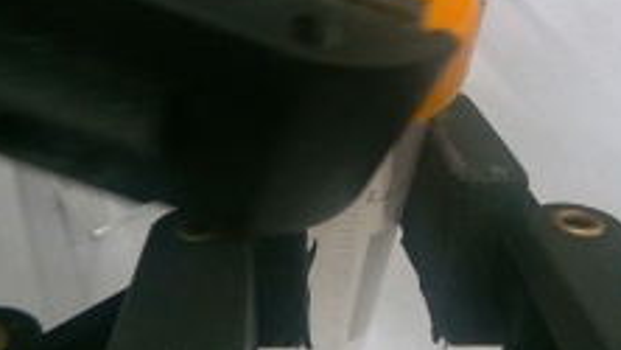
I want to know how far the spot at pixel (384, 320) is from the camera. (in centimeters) Roughly 19.5 centimeters from the viewpoint.
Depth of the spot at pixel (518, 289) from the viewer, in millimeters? 77 millimeters or so.
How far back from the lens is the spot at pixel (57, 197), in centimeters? 22.4 centimeters from the camera.
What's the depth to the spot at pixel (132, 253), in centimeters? Close to 21.1 centimeters.
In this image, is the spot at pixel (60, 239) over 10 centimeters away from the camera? Yes
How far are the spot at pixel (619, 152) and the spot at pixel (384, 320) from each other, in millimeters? Around 109 millimeters.
